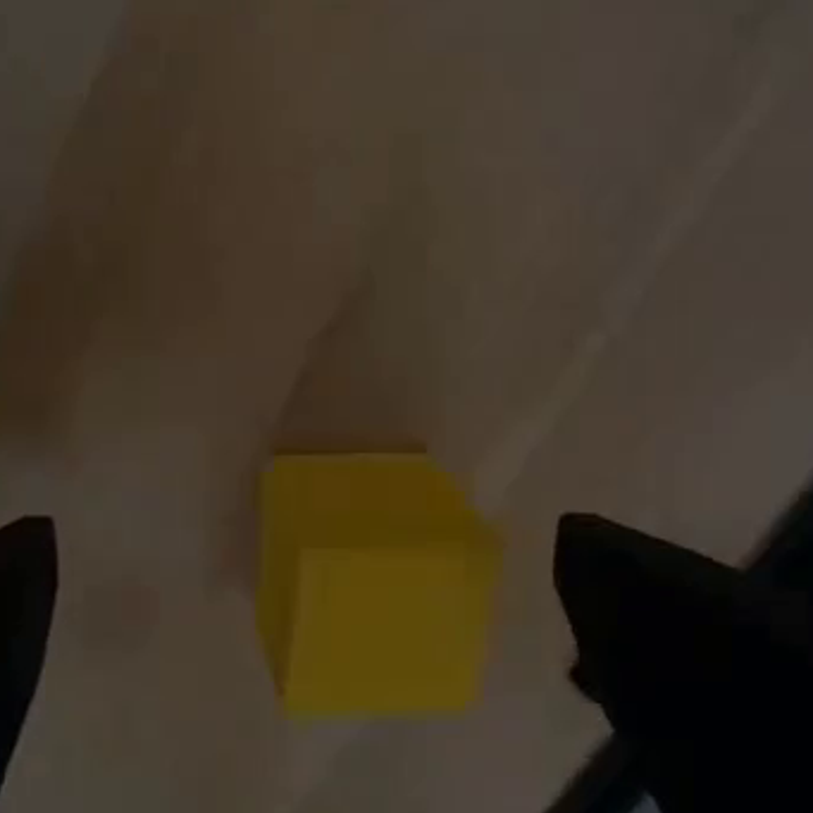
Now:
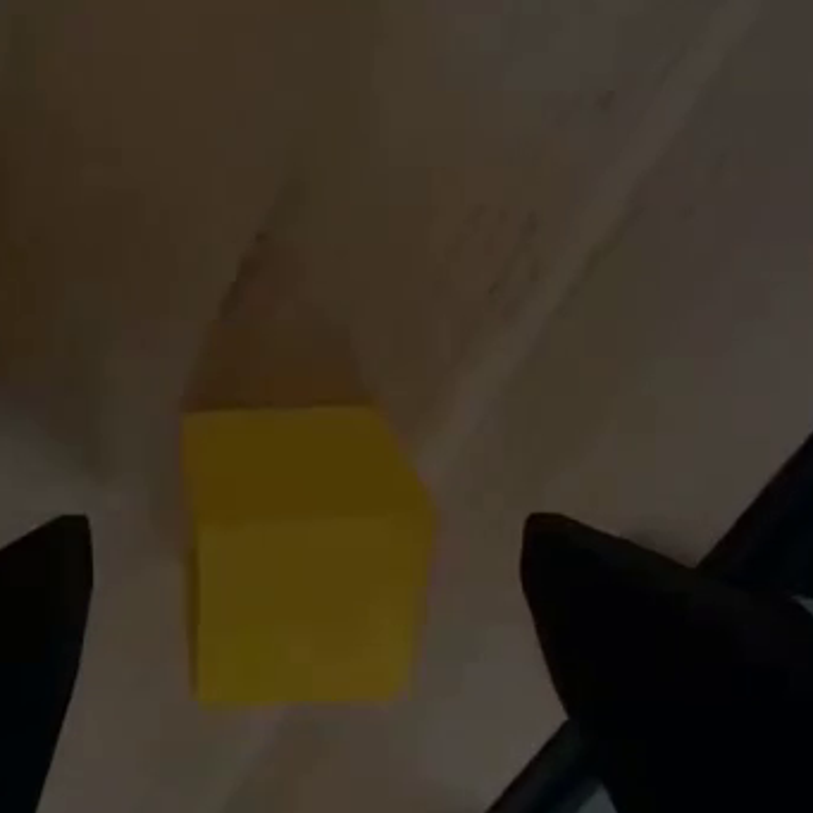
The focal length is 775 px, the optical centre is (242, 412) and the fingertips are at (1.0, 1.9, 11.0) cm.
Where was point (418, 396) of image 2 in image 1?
[472, 443]
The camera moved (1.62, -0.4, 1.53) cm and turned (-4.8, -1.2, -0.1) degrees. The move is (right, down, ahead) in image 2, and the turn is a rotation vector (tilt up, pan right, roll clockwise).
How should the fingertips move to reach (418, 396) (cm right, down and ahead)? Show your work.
In image 1: (472, 443)
Lens distortion: small
Without the rotation = (472, 443) rotated by (4.8, 1.2, 0.1) degrees = (490, 378)
Shift in x = 490 - 418 = 72 px
Pixels from centre = 490 - 242 = 248 px
Depth = (focal length · move right - pixels from centre · move ahead) / shift = (775 · 1.62 - 248 · 1.53) / 72 = (1255.5 - 379.44) / 72 = 876.06 / 72 = 12.2 cm
Right of the camera = (x - centre x) · depth / focal length = (418 - 242) · 12.2 / 775 = 2.8 cm
Down from the camera = (y - centre y) · depth / focal length = (396 - 412) · 12.2 / 775 = -0.3 cm
From the fingertips = (right, down, depth) - fingertips = (2.8, -0.3, 12.2) - (1.0, 1.9, 11.0) = (1.8, -2.2, 1.2) cm
Would closing now pinch that exact spot? no
